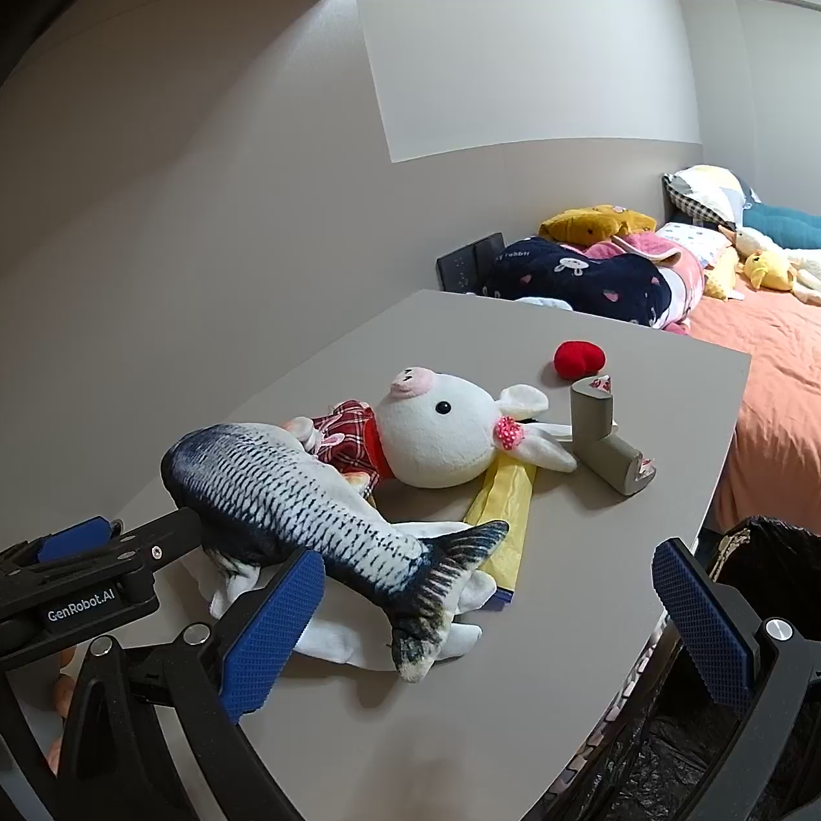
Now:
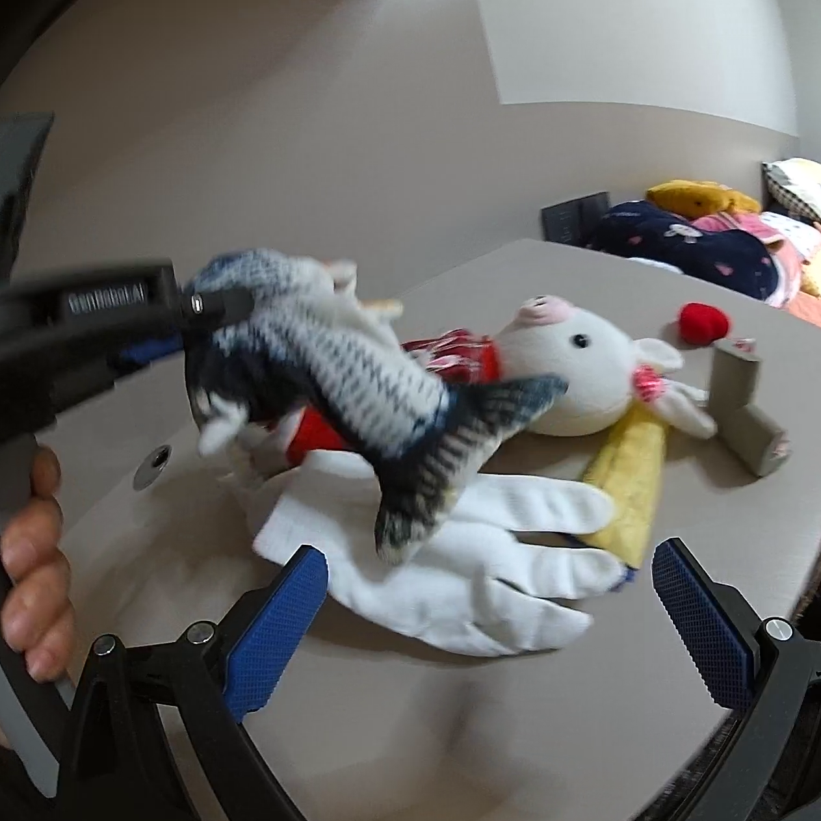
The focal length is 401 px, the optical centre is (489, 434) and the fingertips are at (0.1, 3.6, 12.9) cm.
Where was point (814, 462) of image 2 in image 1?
[684, 474]
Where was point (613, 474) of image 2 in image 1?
[485, 514]
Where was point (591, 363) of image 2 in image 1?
[454, 425]
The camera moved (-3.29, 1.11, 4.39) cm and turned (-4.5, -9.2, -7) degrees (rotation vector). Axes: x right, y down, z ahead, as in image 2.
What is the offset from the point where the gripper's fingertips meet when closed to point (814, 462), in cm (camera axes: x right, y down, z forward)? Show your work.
In image 1: (684, 474)
Lens distortion: too large to triangulate
Depth by eye ≈ 19.4 cm
Right of the camera ≈ 20.9 cm
Down from the camera ≈ 1.8 cm
From the fingertips = (right, down, depth) - fingertips = (20.9, 1.8, 19.4) - (0.1, 3.6, 12.9) = (20.8, -1.8, 6.5) cm
Between the fingers? no
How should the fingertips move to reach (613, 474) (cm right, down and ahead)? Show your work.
In image 1: (485, 514)
Lens distortion: too large to triangulate
Depth by eye ≈ 19.8 cm
Right of the camera ≈ 6.4 cm
Down from the camera ≈ 2.1 cm
From the fingertips = (right, down, depth) - fingertips = (6.4, 2.1, 19.8) - (0.1, 3.6, 12.9) = (6.3, -1.5, 6.9) cm
Between the fingers? no
